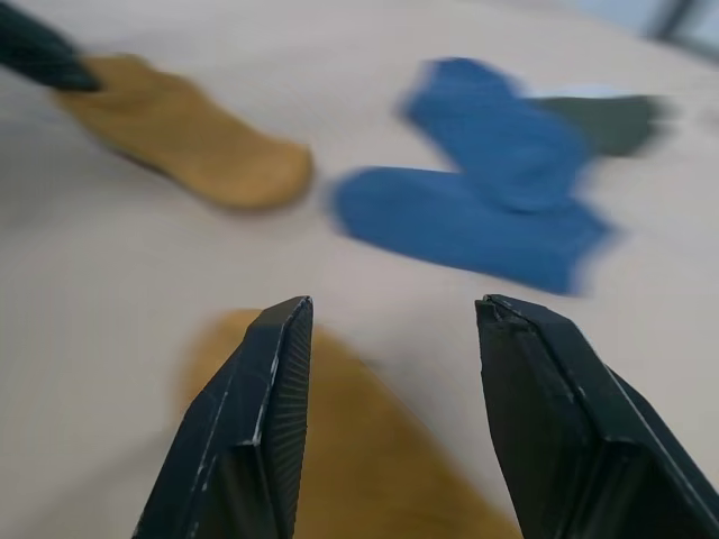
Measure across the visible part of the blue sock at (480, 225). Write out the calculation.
True size: about 14.0 cm
Edges: (338, 190), (584, 252)
Size in the image = sqrt((584 - 338)^2 + (252 - 190)^2) = 254 px
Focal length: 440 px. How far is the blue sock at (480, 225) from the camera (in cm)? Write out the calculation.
Distance from the camera = focal length * true size / size in the image = 440 * 14.0 / 254 = 24.3 cm
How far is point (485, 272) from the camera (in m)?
0.23
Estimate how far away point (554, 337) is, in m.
0.07
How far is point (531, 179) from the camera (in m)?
0.26
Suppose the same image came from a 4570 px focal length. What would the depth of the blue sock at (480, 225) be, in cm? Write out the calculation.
Distance from the camera = focal length * true size / size in the image = 4570 * 14.0 / 254 = 251.9 cm
